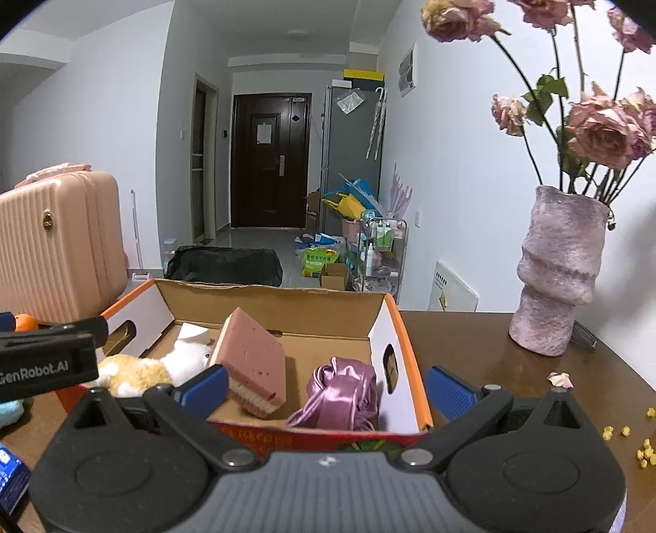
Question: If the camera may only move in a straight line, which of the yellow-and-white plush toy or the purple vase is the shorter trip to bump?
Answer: The yellow-and-white plush toy

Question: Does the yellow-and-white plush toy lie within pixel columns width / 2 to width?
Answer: No

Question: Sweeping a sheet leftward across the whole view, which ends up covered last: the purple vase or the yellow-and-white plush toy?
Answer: The yellow-and-white plush toy

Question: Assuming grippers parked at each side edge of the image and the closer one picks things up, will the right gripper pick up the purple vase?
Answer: Yes

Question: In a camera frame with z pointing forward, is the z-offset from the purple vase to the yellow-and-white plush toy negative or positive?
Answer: Negative

